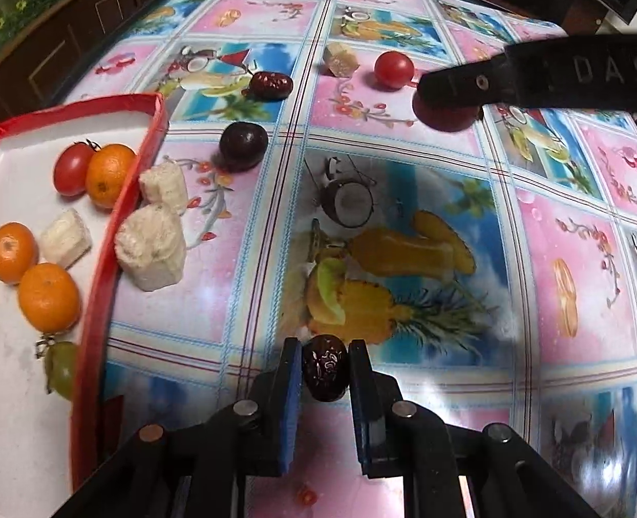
Estimate depth: the spot at (x=241, y=267). Give it in cm. Leave out the unit.

14.9

what is distance of the spot at (x=494, y=148) to the camera
Give it in cm. Leave out the unit.

19.9

What is the Euclidean distance between the spot at (x=300, y=222) and the spot at (x=230, y=188) (cm)? Leave out the unit.

4.5

What's the camera's distance to the spot at (x=230, y=188) (cm)? Leave out the unit.

16.8

how much further back is the spot at (x=110, y=262) compared to the spot at (x=385, y=418)
Give it in cm. Leave out the unit.

4.9

Checking: how far is the spot at (x=241, y=267) from the spot at (x=385, y=418) (cm)? Leave out the unit.

10.1

What is the depth value of the spot at (x=290, y=257) (cm)? Leave out the unit.

15.3

